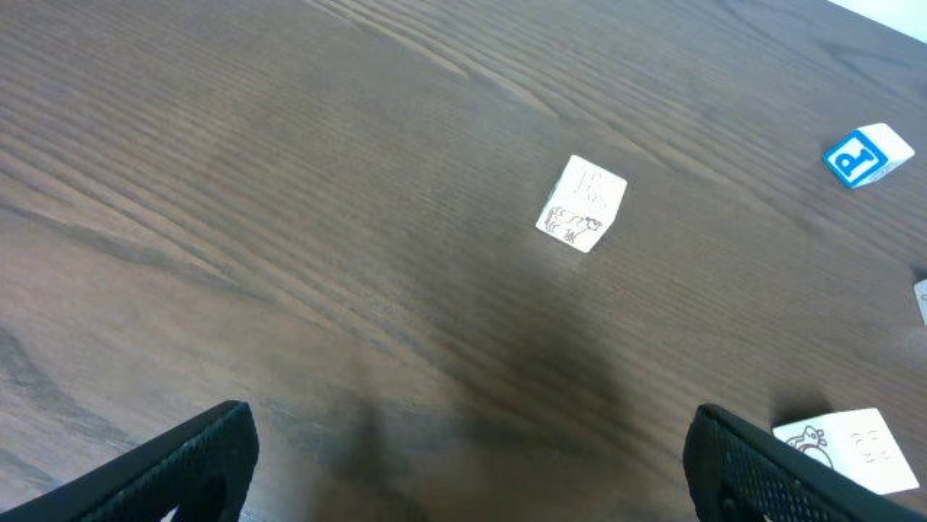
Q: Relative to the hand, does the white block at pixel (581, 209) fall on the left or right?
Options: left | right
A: right
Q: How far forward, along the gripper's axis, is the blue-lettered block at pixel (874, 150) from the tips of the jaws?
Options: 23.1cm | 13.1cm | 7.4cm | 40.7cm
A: 23.1cm
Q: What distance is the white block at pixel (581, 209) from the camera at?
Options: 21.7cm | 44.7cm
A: 21.7cm
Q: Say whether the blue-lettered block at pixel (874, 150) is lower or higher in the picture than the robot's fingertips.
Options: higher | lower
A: higher
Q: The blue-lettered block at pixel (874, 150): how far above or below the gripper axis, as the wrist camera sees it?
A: Up: 0.5cm
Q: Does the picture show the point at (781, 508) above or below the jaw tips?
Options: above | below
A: below
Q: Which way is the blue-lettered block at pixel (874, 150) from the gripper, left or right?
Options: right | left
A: right
